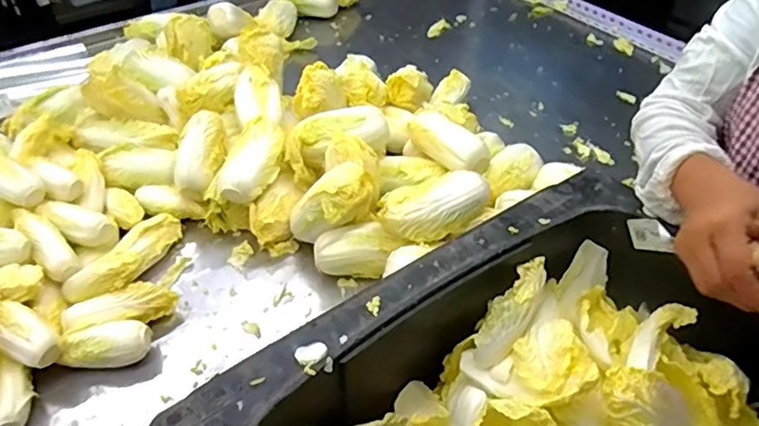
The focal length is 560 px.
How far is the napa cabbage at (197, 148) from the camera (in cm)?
81.4
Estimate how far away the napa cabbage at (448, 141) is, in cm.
83.8
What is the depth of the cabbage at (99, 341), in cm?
65.4
